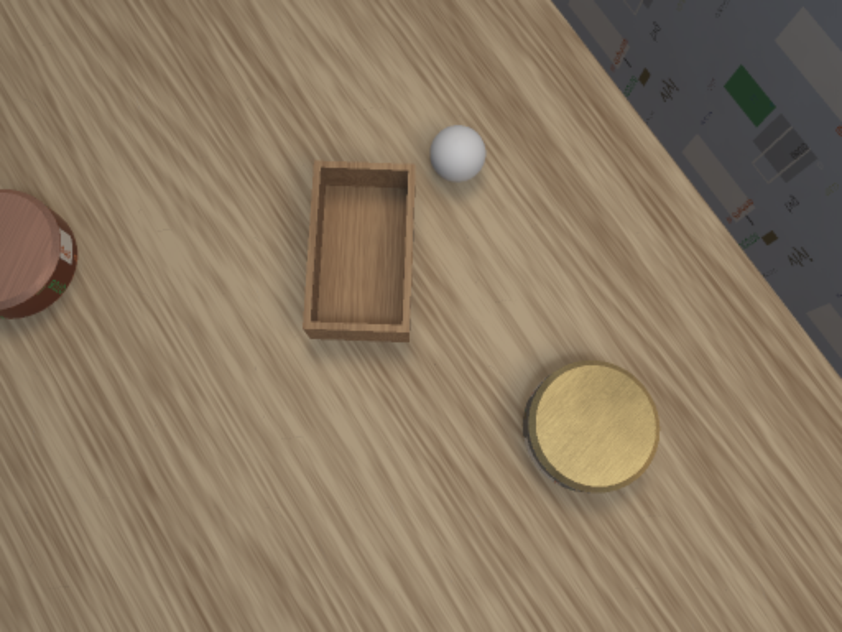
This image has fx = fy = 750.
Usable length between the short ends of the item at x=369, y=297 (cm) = 11
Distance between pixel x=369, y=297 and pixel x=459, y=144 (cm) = 12
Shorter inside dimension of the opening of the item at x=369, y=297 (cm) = 6
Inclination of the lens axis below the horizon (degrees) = 78
